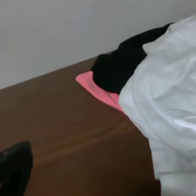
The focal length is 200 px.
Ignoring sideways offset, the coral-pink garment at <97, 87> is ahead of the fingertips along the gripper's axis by 0.324 meters.
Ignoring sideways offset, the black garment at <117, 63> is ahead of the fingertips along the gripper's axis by 0.362 meters.
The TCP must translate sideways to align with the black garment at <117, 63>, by 0.027 meters left.
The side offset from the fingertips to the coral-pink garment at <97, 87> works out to 0.070 meters left.
